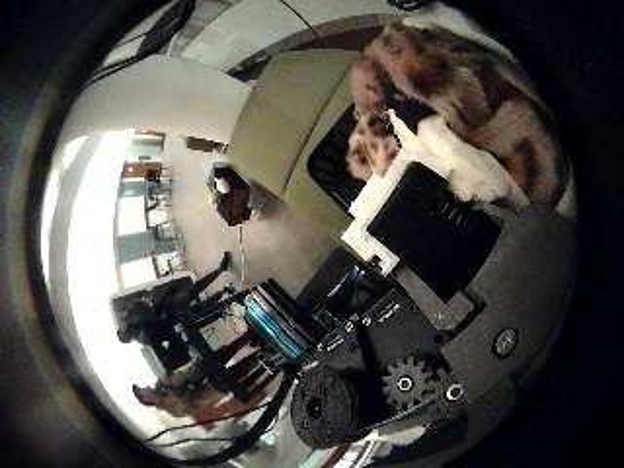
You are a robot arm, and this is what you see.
farther item, point column 254, row 164 vs point column 332, row 234: Point column 254, row 164.
viewer distance to point column 197, row 291: 140.1 cm.
nearer to lens (point column 250, row 125 / point column 223, row 273): Point column 250, row 125.
point column 332, row 234 → point column 312, row 254 length: 66.7 cm.
more distant of point column 312, row 254 / point column 231, row 227: Point column 231, row 227.
point column 197, row 291 to point column 250, row 125 dist: 180.5 cm.
